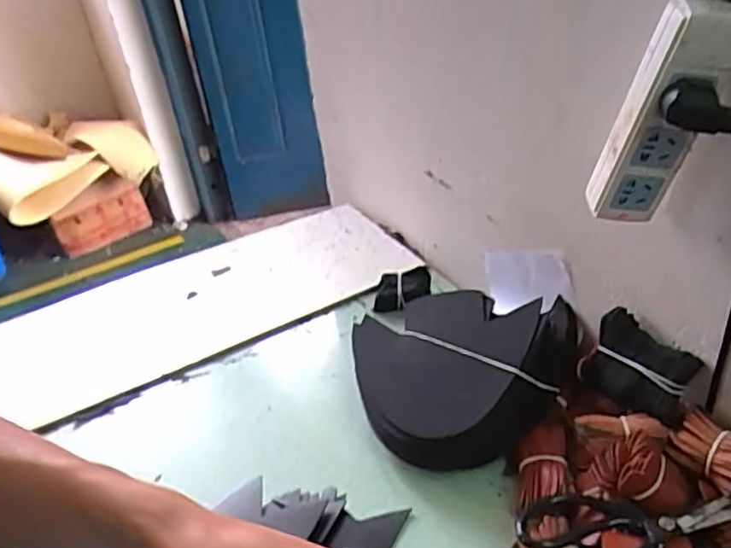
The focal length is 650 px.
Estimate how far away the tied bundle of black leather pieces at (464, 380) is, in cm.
67.6
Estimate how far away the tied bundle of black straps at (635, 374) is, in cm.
61.1
